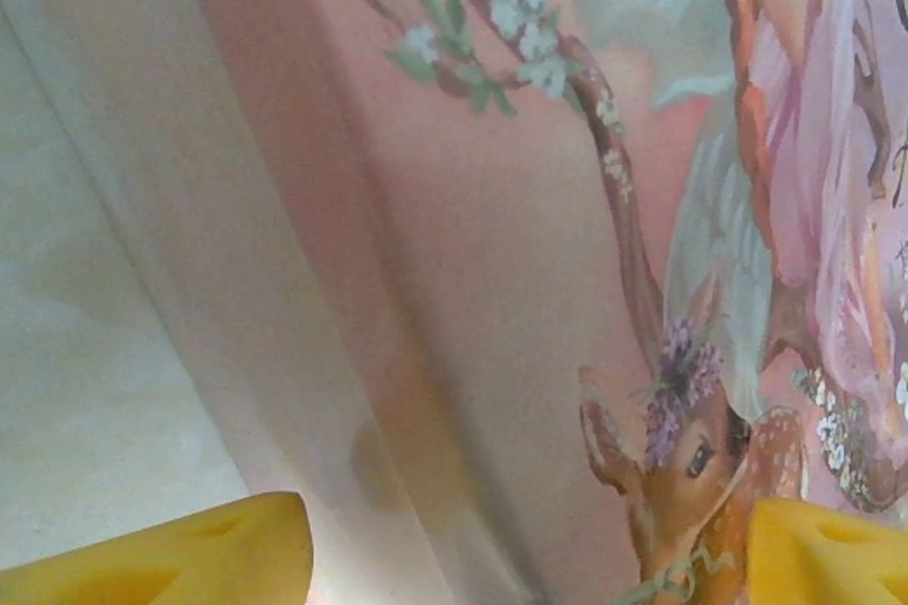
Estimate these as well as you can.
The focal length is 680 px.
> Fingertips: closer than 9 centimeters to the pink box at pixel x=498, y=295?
yes
